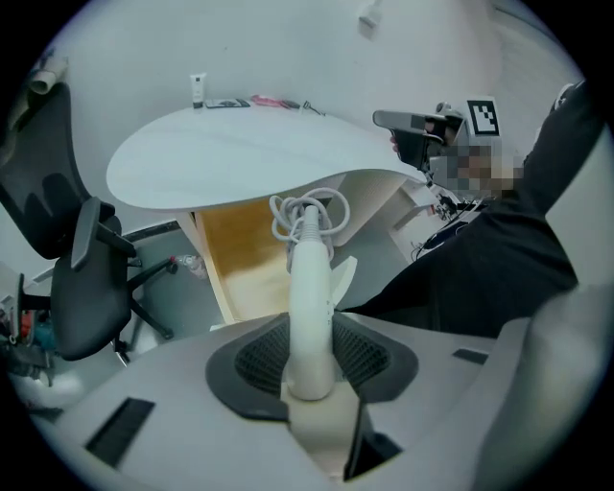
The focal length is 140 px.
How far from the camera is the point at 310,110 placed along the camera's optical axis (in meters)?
0.536

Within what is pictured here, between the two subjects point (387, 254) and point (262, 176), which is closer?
point (262, 176)

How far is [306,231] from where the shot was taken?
0.132 m

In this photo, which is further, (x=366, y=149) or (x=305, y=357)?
(x=366, y=149)

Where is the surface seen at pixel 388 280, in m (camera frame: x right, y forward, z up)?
(0.800, 1.308, -0.359)

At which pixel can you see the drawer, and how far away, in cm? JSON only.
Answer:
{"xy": [240, 258], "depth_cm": 36.1}

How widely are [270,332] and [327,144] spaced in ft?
1.389

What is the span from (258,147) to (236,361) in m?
0.310

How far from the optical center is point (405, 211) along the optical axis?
4.626 ft

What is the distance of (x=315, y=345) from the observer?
0.095 meters

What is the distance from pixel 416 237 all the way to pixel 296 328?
2786mm

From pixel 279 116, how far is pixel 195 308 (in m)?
0.984

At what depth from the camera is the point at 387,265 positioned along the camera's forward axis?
4.576 feet

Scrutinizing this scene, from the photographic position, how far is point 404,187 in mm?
1293

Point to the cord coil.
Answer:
[310, 209]

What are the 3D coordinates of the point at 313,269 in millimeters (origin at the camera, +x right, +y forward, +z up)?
(5, 115, -21)

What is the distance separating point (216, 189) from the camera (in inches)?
6.26

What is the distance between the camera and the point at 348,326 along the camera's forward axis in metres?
0.086

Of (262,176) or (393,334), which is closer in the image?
(393,334)
